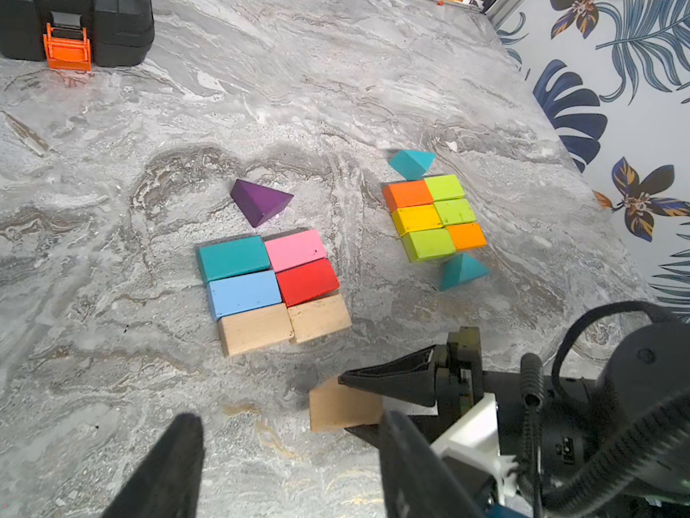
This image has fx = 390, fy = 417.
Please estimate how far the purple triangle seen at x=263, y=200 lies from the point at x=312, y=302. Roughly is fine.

approx. 10 cm

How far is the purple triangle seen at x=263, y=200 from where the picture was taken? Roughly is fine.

approx. 37 cm

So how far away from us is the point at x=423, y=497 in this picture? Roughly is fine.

approx. 8 cm

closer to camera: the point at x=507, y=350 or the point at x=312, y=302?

the point at x=312, y=302

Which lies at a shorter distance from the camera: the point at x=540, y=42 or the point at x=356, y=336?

the point at x=356, y=336

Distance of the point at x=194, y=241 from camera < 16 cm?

no

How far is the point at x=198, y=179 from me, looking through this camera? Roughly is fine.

approx. 36 cm

